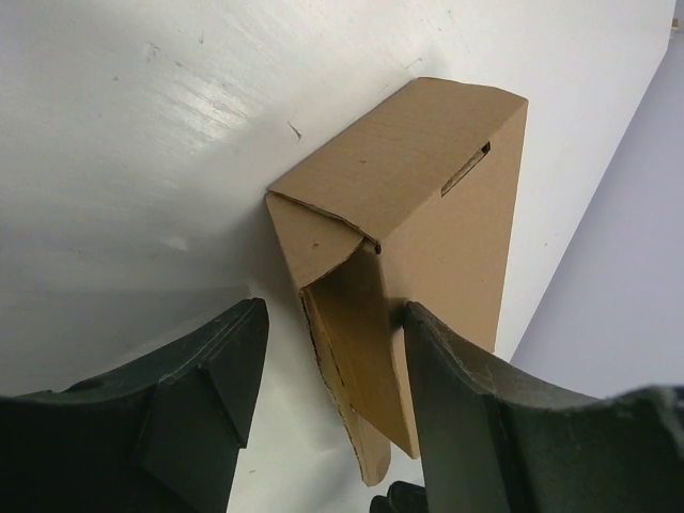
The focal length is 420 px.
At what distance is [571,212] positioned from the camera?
0.56 meters

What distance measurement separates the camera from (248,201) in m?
0.14

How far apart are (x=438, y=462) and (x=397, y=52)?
0.15 m

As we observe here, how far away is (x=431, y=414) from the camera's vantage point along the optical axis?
0.332ft

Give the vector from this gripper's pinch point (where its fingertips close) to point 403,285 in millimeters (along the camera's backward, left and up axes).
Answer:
(7, -25, 7)

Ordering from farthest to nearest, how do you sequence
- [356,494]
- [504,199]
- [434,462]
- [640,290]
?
[640,290] > [356,494] > [504,199] > [434,462]

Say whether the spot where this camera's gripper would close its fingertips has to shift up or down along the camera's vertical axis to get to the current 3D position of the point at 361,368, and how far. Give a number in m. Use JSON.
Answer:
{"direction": "down", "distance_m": 0.030}

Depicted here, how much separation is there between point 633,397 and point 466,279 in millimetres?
154

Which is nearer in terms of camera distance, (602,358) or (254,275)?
(254,275)

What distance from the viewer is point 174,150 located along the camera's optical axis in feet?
0.39

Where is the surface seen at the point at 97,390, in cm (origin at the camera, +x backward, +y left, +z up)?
(-6.8, 4.0, -2.2)

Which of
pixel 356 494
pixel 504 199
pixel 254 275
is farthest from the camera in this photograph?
pixel 356 494

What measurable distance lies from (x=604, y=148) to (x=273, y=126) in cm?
57.2

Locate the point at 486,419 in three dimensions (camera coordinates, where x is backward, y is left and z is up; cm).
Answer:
(-6.1, -2.1, -2.3)

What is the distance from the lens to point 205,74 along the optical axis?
115mm

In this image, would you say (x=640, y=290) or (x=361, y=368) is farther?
(x=640, y=290)

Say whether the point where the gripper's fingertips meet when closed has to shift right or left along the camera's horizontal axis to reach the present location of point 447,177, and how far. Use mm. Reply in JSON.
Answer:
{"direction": "right", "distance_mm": 39}

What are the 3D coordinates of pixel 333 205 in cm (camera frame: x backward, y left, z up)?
(-13.4, 0.3, 1.7)

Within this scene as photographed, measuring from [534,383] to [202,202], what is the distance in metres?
0.10

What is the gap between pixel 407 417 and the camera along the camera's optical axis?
18.2cm

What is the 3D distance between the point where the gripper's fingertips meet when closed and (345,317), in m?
0.01

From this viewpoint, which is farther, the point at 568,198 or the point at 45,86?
the point at 568,198

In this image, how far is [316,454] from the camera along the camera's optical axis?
0.829ft

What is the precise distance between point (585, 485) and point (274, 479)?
219 mm

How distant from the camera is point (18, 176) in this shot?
0.09 metres

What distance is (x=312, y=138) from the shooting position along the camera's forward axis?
6.07 inches

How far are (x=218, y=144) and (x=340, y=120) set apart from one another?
53 millimetres
